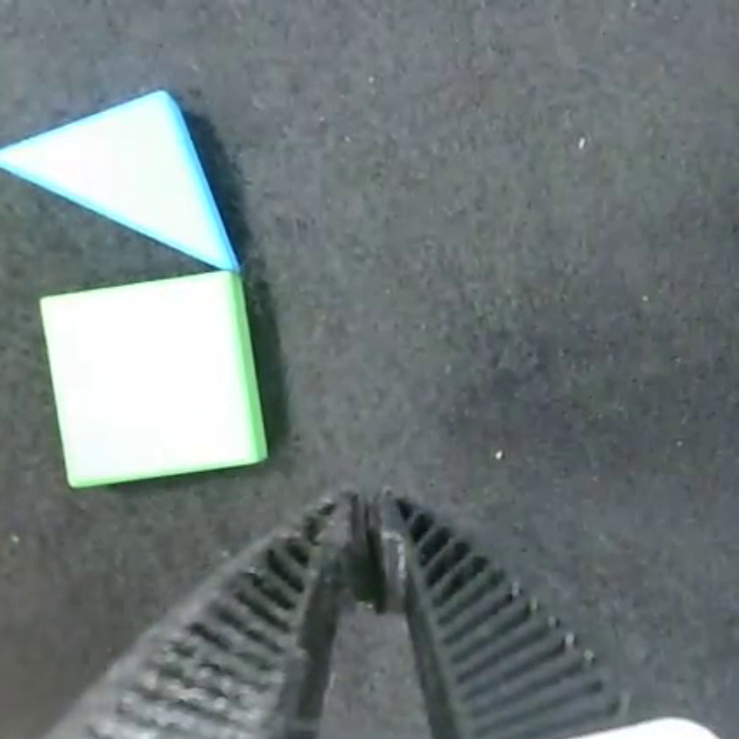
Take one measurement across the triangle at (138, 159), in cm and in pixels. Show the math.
Actual size ≈ 2.4 cm
Endpoints: (111, 218), (169, 93)
Apparent size = √((169 - 111)² + (218 - 93)²) = 138 px
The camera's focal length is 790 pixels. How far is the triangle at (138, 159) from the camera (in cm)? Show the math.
Distance = focal length · actual size / apparent size = 790 · 2.4 / 138 = 13.7 cm
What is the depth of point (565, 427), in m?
0.15
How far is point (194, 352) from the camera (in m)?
0.14
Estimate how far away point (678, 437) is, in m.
0.15
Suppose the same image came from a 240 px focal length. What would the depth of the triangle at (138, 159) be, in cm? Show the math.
Distance = focal length · actual size / apparent size = 240 · 2.4 / 138 = 4.2 cm
